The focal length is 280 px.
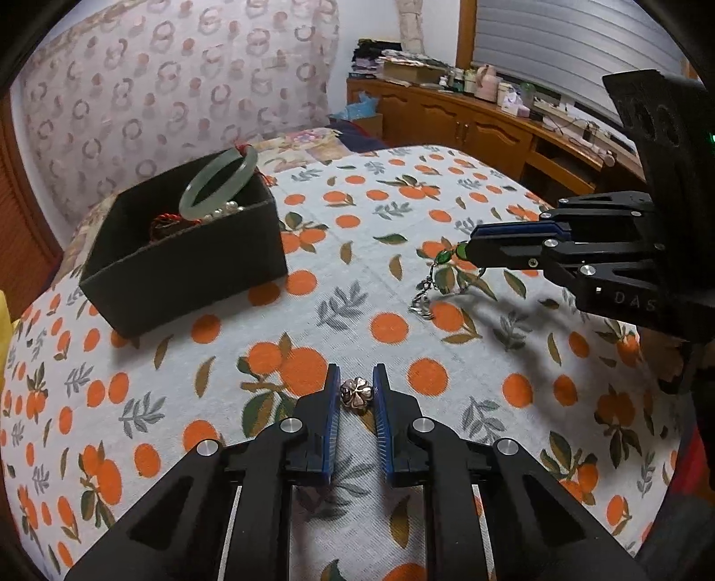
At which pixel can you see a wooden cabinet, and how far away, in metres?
[492, 125], 1.011 metres

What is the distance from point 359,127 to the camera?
3.989 ft

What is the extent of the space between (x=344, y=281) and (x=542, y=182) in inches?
55.97

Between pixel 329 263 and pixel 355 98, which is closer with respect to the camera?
pixel 329 263

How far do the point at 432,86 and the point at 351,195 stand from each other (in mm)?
1615

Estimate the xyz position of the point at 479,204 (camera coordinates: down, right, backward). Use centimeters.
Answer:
(-10.3, 12.5, -24.9)

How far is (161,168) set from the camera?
1.372 m

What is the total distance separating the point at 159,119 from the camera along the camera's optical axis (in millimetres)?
1122

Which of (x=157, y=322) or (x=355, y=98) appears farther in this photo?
(x=355, y=98)

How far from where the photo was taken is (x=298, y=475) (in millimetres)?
65

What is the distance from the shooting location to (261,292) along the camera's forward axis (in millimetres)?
167

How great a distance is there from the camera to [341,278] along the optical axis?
0.579ft

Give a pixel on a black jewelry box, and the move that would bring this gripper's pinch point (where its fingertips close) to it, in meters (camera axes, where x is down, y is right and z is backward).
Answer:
(188, 264), offset (-0.057, -0.093, 0.001)

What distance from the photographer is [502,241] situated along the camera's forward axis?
126 millimetres

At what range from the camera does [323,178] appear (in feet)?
0.878

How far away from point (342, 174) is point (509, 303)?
0.698ft

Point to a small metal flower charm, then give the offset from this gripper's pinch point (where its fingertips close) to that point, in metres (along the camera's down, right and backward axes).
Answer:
(356,394), offset (0.008, 0.000, 0.005)

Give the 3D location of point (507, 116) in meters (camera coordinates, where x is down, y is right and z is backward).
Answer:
(-0.869, 0.695, -0.913)

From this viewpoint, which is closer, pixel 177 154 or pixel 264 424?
pixel 264 424

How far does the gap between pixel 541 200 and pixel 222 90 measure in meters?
1.976

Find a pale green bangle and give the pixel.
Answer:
(219, 183)
